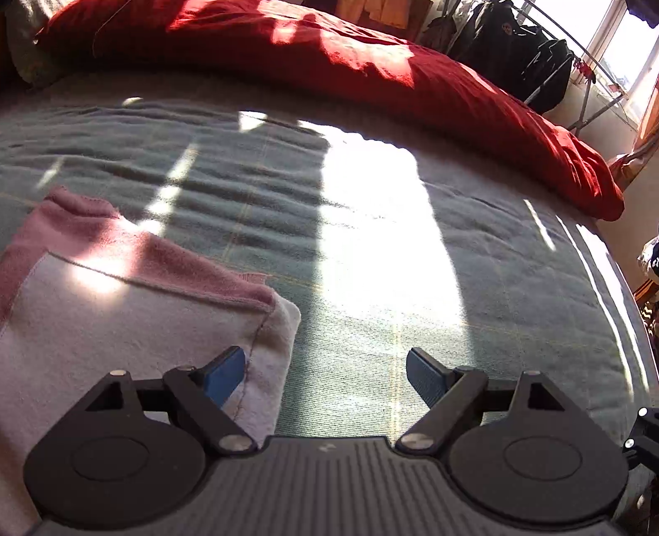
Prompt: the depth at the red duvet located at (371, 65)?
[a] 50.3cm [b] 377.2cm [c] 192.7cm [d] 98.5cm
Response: a

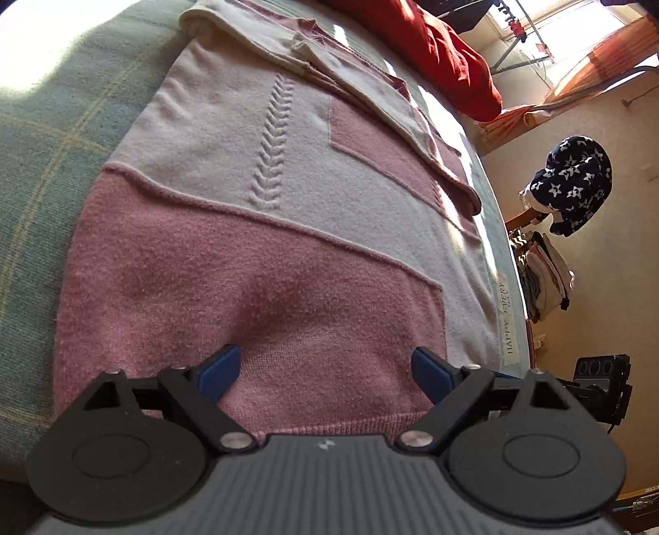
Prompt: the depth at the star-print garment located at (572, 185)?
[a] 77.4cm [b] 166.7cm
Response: a

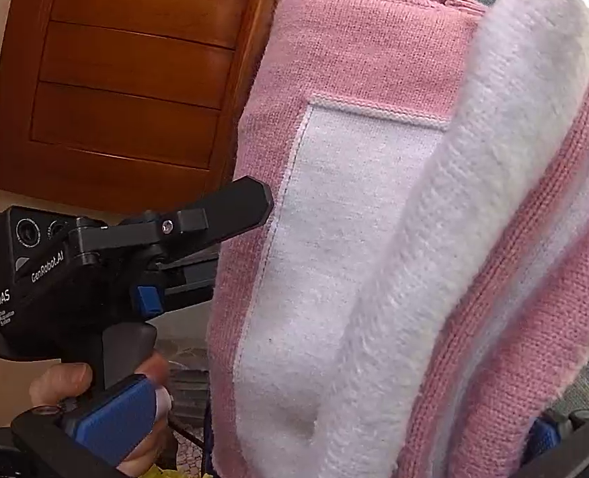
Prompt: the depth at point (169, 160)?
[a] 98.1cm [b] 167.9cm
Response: a

